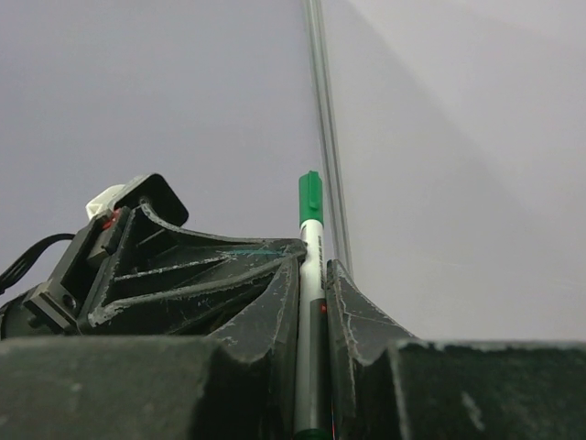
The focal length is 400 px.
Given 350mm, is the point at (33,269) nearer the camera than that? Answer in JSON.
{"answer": false}

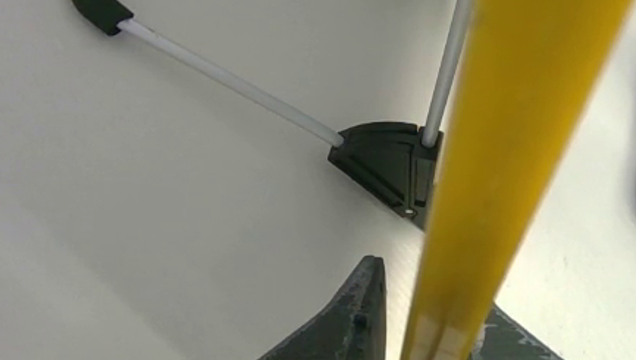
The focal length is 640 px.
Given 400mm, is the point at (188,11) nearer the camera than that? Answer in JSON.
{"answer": true}

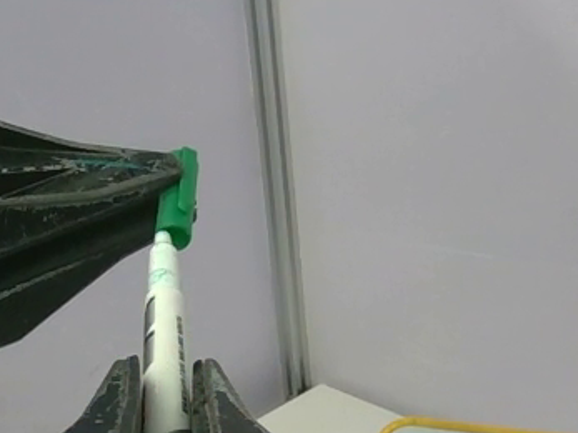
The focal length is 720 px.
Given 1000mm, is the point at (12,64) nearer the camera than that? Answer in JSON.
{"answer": true}

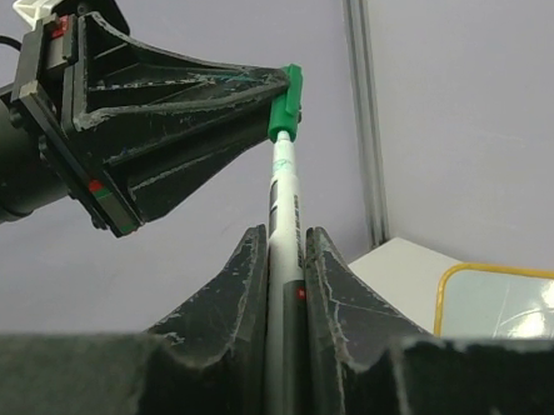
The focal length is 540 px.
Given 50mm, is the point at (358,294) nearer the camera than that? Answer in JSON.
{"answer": false}

